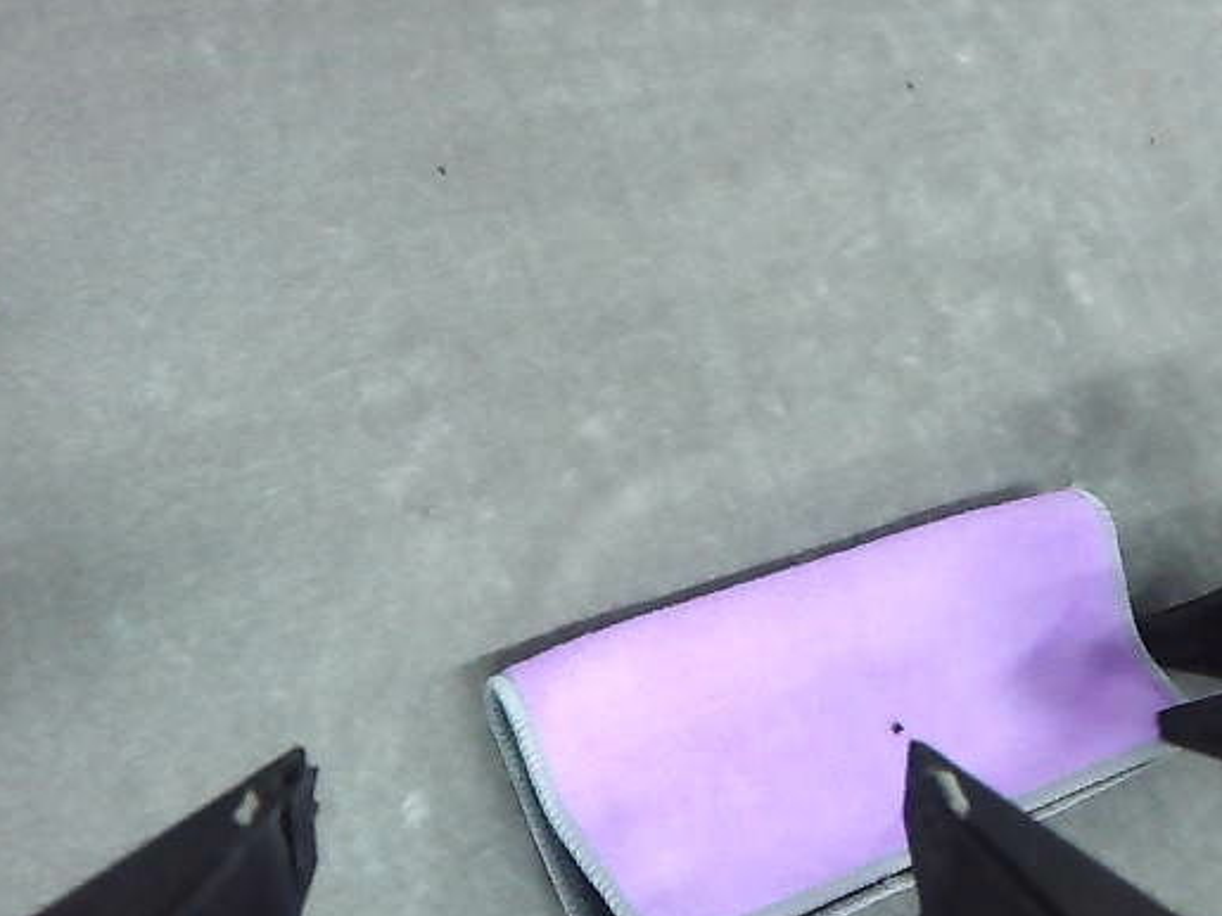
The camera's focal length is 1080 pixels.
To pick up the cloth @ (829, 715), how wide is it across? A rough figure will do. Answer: About 11 cm.
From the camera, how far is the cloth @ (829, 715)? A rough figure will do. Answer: The camera is 37 cm from the cloth @ (829, 715).
